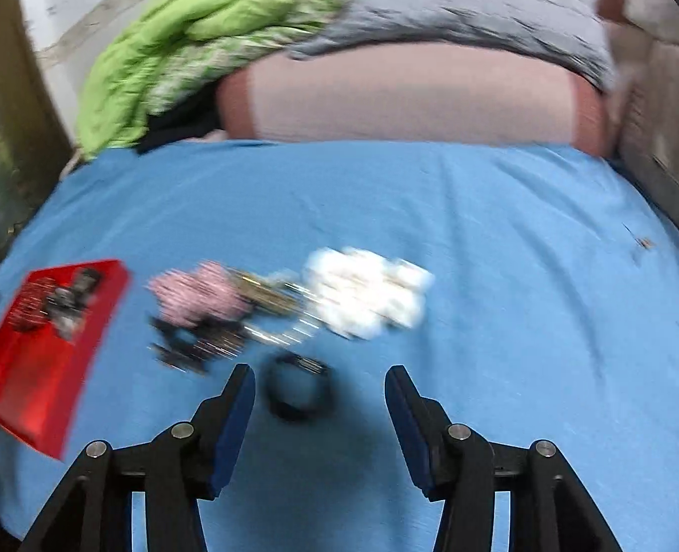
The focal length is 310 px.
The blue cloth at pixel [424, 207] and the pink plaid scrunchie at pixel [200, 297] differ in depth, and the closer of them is the pink plaid scrunchie.
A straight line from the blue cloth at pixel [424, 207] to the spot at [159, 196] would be 41 cm long.
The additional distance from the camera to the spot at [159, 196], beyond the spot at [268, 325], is 18 cm.
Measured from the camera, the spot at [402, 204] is 35 cm away.
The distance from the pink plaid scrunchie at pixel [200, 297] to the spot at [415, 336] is 17 cm.
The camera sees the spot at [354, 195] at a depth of 37 cm.
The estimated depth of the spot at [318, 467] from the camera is 17 cm.
